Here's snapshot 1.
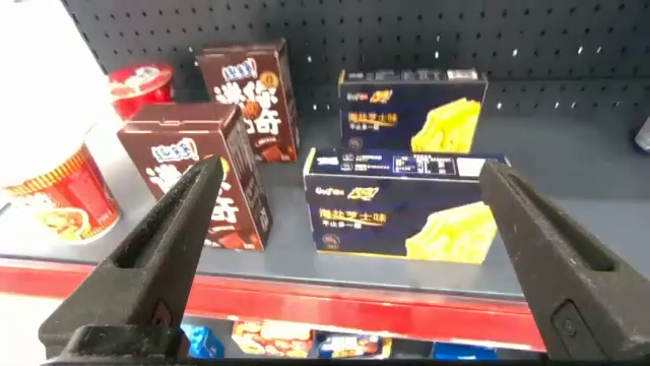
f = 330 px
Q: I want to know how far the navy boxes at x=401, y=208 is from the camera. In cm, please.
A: Depth: 26.7 centimeters.
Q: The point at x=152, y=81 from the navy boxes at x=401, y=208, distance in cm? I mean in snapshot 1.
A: approx 35.3 centimeters
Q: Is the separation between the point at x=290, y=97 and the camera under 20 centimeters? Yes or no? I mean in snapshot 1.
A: no
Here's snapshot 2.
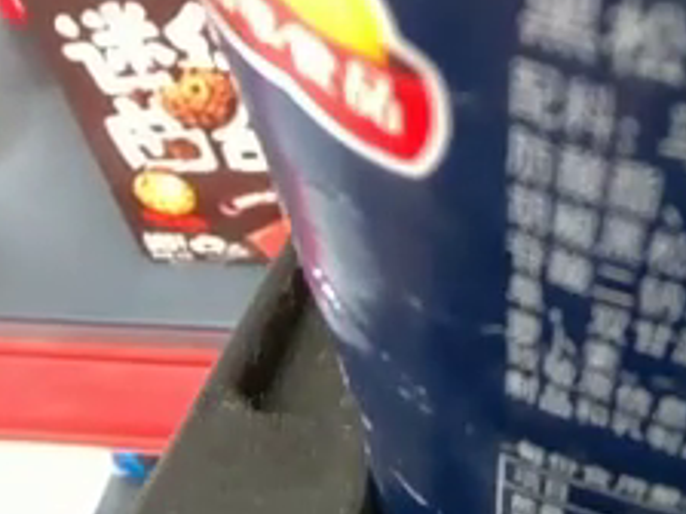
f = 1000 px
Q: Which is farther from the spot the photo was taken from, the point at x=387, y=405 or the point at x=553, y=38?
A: The point at x=387, y=405, I'd say.
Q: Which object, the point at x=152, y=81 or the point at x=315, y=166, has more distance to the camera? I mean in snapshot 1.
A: The point at x=152, y=81 lies farther out.
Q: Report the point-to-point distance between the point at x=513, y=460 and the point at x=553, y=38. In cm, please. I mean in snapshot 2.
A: Best guess: 3.4 centimeters.
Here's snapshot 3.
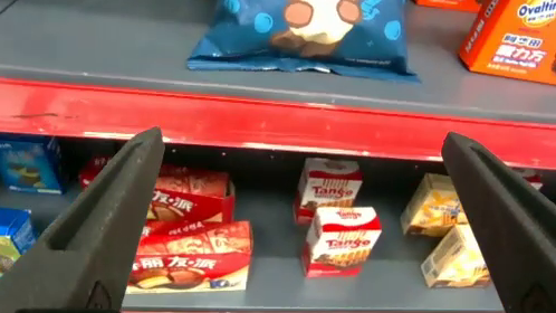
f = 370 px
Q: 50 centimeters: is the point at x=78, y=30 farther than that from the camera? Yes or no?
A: no
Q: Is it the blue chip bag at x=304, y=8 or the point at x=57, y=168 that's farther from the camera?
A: Looks like the point at x=57, y=168.
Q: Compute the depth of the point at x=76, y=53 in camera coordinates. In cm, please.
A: 30.1 centimeters.
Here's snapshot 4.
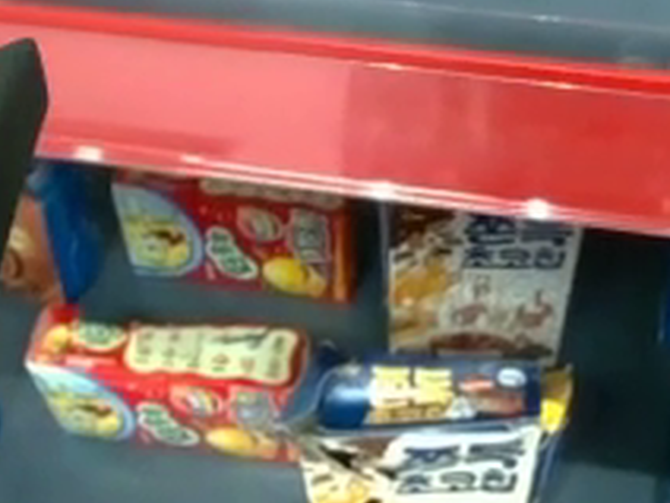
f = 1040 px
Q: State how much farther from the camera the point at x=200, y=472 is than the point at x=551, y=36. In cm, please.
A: That's about 35.1 centimeters.
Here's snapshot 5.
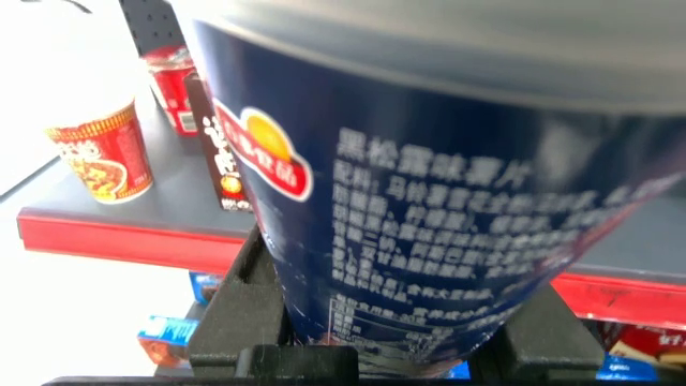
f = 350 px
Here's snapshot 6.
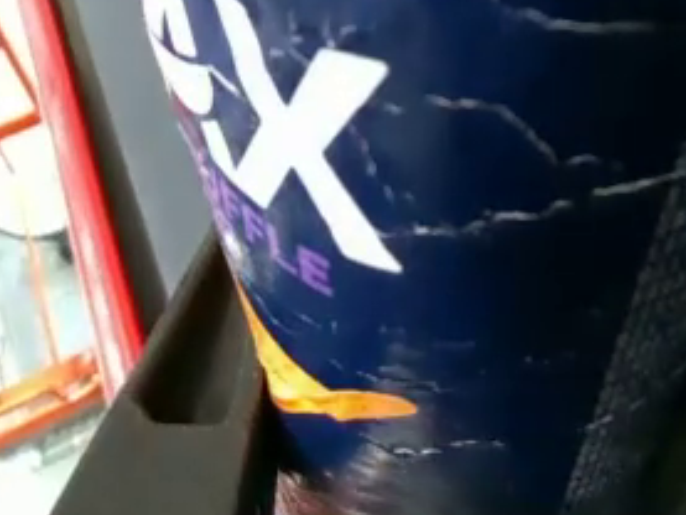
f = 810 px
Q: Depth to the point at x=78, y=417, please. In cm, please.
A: Its depth is about 126.3 centimeters.
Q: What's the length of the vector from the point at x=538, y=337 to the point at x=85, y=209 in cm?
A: approx 21.1 centimeters
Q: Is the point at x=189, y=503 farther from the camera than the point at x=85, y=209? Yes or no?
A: no
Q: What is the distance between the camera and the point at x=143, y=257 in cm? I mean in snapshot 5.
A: Estimated at 37.1 centimeters.
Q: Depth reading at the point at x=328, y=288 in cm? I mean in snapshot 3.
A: The point at x=328, y=288 sits about 63.9 centimeters away.
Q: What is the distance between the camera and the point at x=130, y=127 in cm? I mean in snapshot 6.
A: I'd say 27.5 centimeters.
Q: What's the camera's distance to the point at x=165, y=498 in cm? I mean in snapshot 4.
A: Maybe 58.4 centimeters.
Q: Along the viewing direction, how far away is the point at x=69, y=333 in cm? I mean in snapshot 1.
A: Roughly 6.2 centimeters.
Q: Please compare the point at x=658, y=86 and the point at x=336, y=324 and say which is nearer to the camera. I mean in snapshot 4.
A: The point at x=658, y=86 sits closer.
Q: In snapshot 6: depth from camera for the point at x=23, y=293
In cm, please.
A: Around 141.3 centimeters.
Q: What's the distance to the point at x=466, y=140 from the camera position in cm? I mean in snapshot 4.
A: Depth: 24.7 centimeters.
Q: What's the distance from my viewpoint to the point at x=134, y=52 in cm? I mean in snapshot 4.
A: I'd say 25.5 centimeters.
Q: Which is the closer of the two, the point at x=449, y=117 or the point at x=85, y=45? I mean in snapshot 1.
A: The point at x=449, y=117, it seems.
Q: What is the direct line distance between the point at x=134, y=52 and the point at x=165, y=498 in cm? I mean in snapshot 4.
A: 37.9 centimeters
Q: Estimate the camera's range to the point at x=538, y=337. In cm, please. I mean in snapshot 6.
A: The depth is 6.5 centimeters.
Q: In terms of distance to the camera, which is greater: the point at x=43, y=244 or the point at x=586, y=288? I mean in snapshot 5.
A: The more distant is the point at x=43, y=244.
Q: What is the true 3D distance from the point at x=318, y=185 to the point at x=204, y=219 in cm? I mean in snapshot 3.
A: About 21.0 centimeters.
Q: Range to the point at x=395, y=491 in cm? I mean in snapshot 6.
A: Somewhere near 8.4 centimeters.
